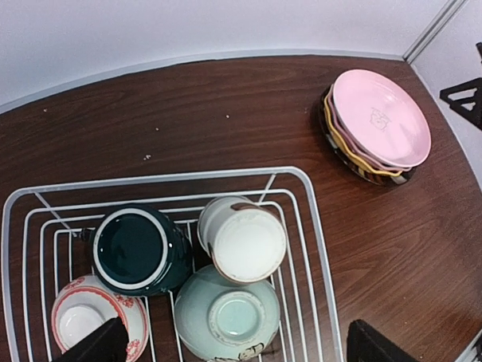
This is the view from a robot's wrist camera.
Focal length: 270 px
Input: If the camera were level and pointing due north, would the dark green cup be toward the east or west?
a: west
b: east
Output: a
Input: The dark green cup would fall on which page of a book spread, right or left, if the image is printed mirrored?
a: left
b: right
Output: b
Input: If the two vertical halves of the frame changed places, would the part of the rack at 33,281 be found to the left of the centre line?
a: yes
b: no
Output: b
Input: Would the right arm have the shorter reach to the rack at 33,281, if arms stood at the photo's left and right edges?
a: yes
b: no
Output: b
